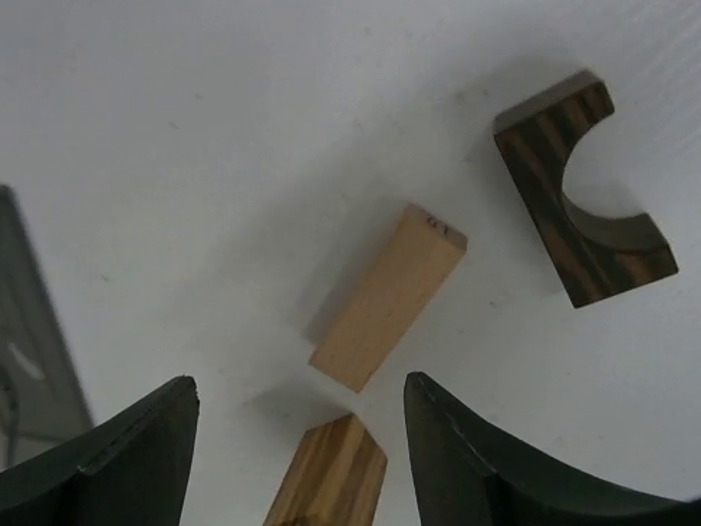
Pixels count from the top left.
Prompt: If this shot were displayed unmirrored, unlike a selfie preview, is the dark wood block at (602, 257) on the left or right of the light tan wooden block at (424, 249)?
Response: right

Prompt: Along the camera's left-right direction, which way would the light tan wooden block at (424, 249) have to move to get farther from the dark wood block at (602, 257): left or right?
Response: left

